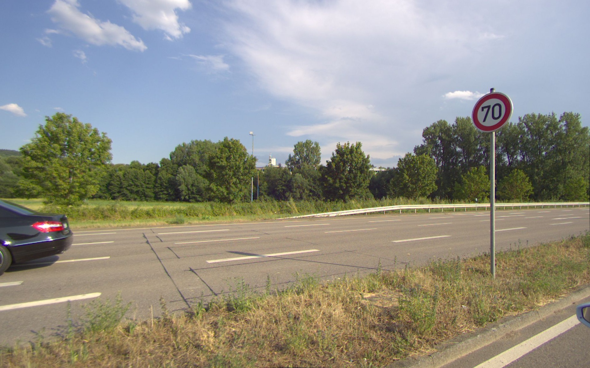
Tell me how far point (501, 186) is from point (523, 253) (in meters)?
72.7

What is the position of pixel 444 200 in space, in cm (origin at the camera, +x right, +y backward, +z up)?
(1728, -3540, -160)

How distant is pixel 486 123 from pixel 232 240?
7.52 metres

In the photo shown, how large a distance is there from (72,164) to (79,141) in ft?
6.68

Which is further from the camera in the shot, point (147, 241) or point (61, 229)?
point (147, 241)

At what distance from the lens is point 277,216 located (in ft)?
65.0

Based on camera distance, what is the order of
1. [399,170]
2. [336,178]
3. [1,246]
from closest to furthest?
[1,246], [336,178], [399,170]

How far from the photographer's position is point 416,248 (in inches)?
305

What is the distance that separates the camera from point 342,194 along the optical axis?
40.2 meters

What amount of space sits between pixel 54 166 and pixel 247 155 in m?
17.1

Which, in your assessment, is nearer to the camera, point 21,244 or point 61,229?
point 21,244

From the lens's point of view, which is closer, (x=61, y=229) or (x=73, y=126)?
(x=61, y=229)

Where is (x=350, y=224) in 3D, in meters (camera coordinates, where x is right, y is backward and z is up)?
(2.67, -15.10, -1.84)

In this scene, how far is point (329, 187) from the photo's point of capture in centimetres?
3965

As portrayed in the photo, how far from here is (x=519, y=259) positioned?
5.97 meters

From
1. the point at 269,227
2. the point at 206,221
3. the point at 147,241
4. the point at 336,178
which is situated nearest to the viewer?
the point at 147,241

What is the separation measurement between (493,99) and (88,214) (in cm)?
2133

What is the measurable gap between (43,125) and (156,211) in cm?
1448

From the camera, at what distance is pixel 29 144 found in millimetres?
24350

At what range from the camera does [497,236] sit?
10005 mm

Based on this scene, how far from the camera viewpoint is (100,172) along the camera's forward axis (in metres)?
27.9

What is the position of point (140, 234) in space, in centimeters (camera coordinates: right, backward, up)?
(-595, -1148, -177)

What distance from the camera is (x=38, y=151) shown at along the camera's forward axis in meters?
24.6
